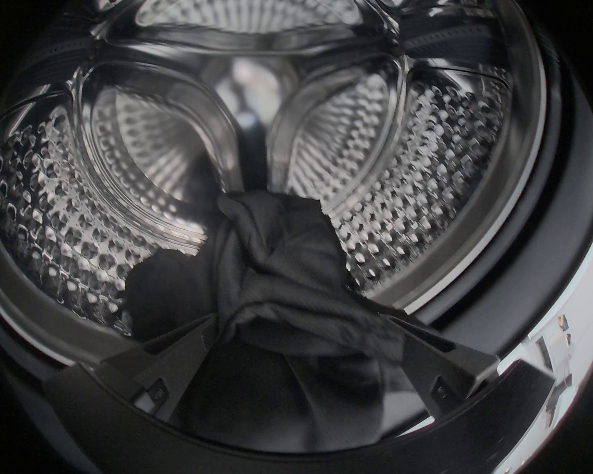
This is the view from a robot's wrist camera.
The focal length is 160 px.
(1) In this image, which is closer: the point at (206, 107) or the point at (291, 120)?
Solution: the point at (206, 107)
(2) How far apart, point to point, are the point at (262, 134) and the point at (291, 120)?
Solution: ~40 mm
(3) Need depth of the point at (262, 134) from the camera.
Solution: ~169 mm
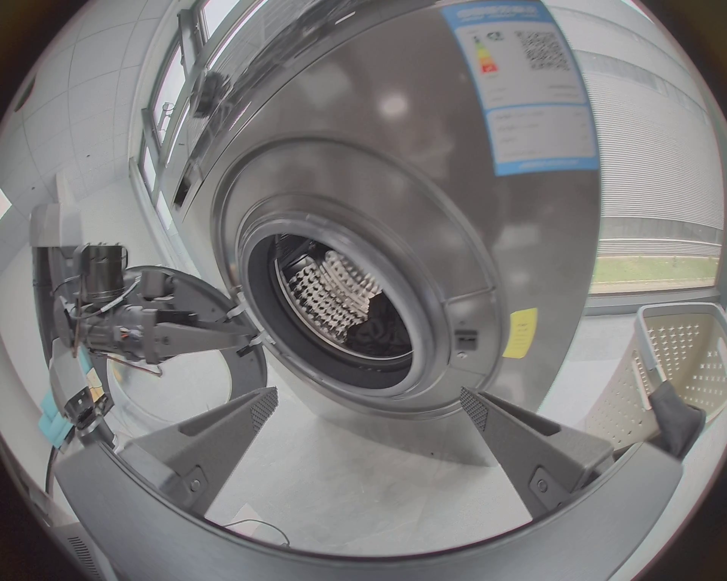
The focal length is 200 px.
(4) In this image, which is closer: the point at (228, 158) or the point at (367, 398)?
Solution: the point at (228, 158)
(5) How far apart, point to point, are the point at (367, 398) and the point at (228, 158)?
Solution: ~416 mm
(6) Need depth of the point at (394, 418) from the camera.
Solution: ~329 mm
